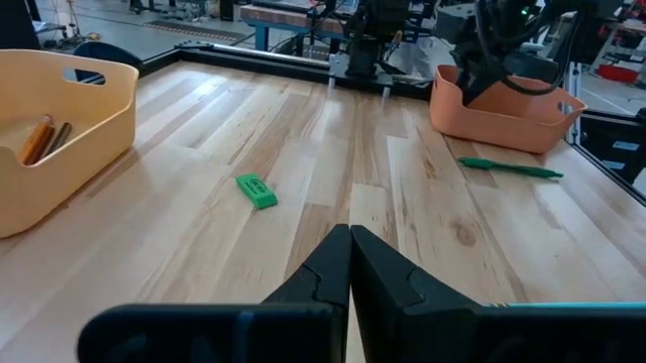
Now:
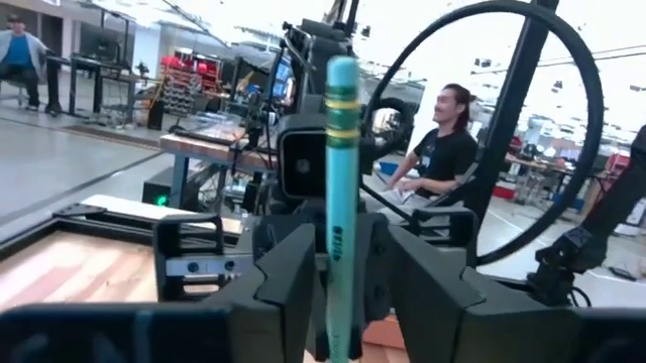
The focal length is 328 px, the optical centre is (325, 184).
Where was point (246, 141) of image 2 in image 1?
[323, 7]
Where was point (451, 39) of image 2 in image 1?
out of view
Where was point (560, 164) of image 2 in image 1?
out of view
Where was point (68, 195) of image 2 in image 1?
hidden
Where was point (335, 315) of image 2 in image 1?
moved
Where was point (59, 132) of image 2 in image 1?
[145, 28]
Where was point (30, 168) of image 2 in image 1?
hidden
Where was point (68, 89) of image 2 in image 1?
out of view
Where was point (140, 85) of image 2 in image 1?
out of view
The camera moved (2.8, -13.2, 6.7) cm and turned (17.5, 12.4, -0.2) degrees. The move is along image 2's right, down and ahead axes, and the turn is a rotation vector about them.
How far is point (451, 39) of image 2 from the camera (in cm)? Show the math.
In image 1: out of view, so can't triangulate
Depth by eye ≈ 424.1 cm
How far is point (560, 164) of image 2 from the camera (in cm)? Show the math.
In image 1: out of view, so can't triangulate
Depth by eye ≈ 484.2 cm
